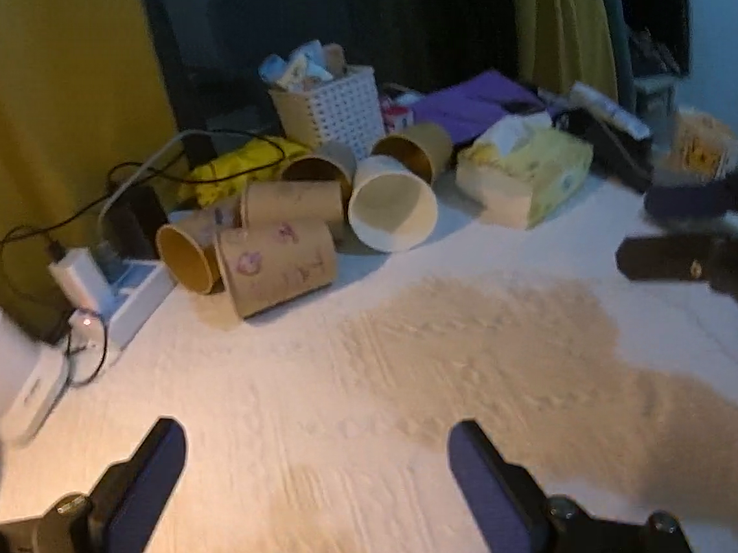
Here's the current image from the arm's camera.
A person facing the same way as the camera: which side of the white cup at 392,202 is the brown printed cup at 278,270 on for them, left or right?
A: left
B: right
A
If the white cup at 392,202 got shoved away from the brown printed cup at 278,270, would it move to the right from the camera's view?
A: yes
B: no
A
